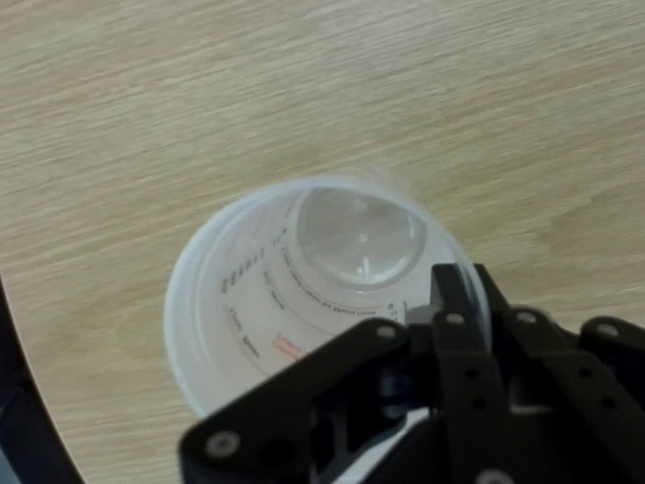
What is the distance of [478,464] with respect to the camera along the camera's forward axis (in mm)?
70

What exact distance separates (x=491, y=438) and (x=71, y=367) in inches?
10.19

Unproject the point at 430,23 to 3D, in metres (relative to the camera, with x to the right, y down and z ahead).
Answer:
(0.045, -0.091, 0.203)

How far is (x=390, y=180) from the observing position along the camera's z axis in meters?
0.225

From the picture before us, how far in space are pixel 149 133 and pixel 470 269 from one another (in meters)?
0.160

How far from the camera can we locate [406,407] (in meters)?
0.123

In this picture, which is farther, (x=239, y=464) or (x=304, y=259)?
(x=304, y=259)

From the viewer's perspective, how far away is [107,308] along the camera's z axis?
264mm

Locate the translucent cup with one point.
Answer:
(237, 296)

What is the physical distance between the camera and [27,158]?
0.246 metres

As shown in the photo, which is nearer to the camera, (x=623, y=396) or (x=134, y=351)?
(x=623, y=396)

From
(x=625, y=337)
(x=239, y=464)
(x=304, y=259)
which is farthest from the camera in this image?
(x=304, y=259)

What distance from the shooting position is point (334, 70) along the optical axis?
214 mm

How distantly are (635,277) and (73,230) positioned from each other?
27.2 centimetres

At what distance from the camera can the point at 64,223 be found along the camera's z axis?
25.3 cm

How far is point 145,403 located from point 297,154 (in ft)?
0.527

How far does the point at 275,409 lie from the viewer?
0.094 meters

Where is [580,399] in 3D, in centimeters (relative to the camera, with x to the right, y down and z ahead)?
(4.7, 2.9, 8.6)
